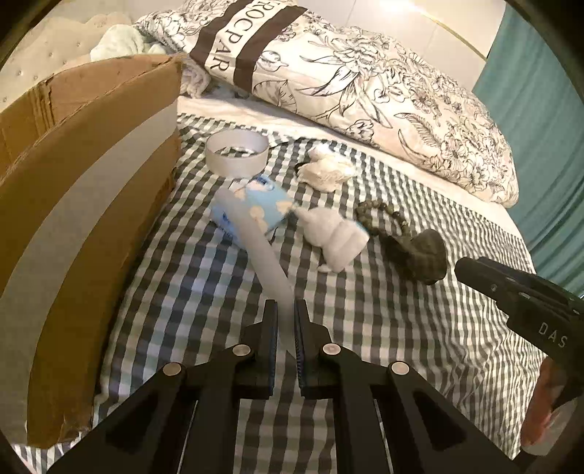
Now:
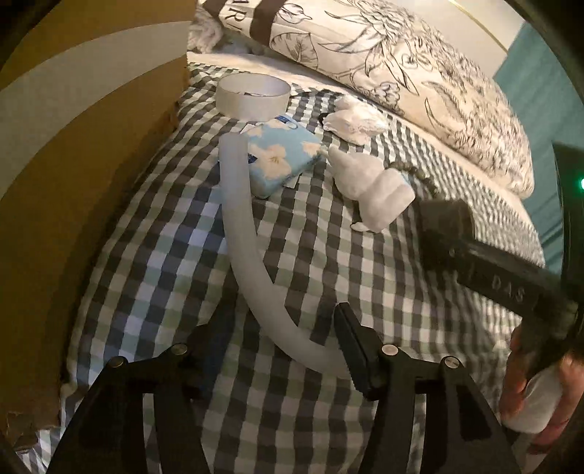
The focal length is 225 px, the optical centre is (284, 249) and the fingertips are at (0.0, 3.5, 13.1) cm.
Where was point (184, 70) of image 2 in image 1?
[177, 142]
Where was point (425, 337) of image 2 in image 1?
[385, 355]
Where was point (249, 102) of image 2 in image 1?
[233, 162]
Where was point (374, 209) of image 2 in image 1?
[332, 256]
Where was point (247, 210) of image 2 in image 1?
[234, 262]
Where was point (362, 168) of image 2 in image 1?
[320, 223]
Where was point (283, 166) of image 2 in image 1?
[262, 224]
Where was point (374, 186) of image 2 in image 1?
[331, 238]
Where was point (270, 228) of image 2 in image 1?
[252, 275]
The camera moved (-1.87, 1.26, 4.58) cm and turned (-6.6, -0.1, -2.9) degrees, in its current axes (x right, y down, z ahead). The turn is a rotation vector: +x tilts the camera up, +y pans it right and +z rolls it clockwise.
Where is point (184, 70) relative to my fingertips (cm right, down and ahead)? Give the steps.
Match in image 1: (177, 142)
Lens distortion: too large to triangulate
Depth by eye ≈ 12.2 cm
Right of the camera ≈ -7.9 cm
Down from the camera ≈ -14.3 cm
From the fingertips = (right, down, depth) − fingertips = (-7.9, -14.3, 12.2) − (0.0, 3.5, 13.1) = (-7.9, -17.8, -0.9) cm
Between the fingers? no
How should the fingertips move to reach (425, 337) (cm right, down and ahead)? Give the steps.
Match in image 1: (385, 355)
Lens distortion: too large to triangulate
Depth by eye ≈ 13.0 cm
Right of the camera ≈ 10.2 cm
Down from the camera ≈ 6.4 cm
From the fingertips = (right, down, depth) − fingertips = (10.2, 6.4, 13.0) − (0.0, 3.5, 13.1) = (10.2, 2.9, -0.1) cm
Between the fingers? no
